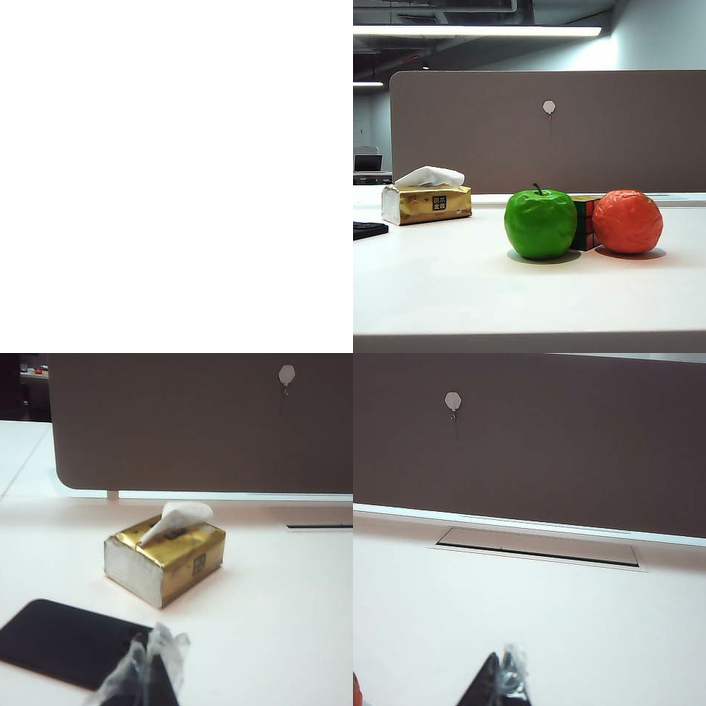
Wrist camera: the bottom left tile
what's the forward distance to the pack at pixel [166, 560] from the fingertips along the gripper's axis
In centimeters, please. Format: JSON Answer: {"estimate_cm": 24.7}
